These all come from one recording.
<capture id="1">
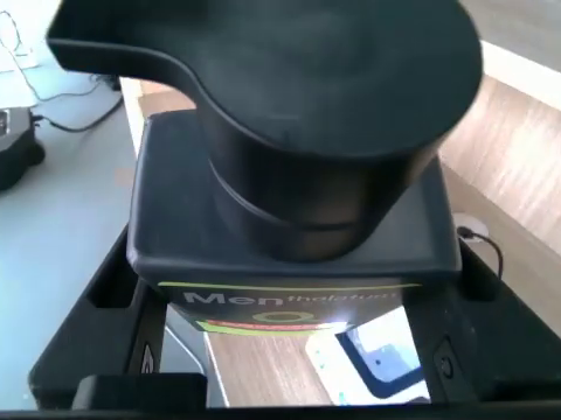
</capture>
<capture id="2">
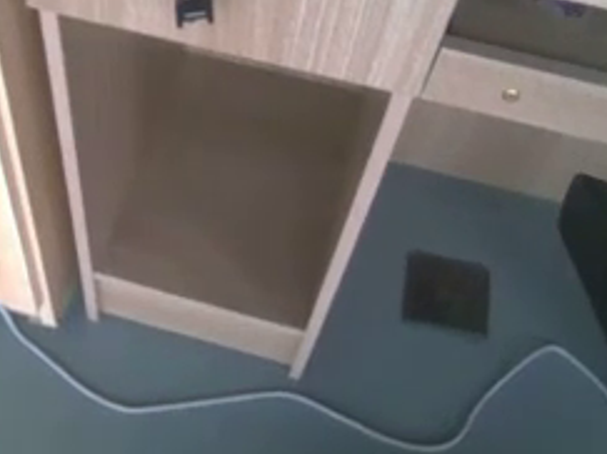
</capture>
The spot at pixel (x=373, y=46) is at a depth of 0.59 m.
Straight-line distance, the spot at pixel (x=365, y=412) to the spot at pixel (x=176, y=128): 0.46 m.
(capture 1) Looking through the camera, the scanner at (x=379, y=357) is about 0.35 m away.
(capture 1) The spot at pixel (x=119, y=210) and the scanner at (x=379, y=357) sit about 1.56 m from each other.
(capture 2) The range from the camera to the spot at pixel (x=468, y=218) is 1.29 m.
